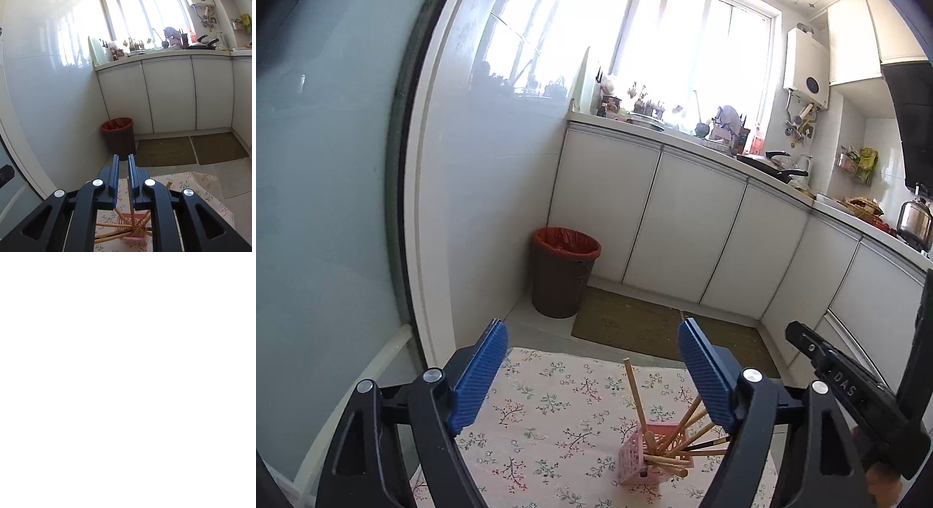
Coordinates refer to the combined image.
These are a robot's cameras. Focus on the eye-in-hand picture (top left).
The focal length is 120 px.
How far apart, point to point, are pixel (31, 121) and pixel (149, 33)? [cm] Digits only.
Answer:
160.8
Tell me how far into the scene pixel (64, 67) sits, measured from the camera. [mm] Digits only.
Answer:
644
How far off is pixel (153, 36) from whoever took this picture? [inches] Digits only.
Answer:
49.6
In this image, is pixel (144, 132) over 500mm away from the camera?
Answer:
Yes.
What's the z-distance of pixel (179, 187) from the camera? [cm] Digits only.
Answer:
38.0
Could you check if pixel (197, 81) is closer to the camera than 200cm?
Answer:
Yes.
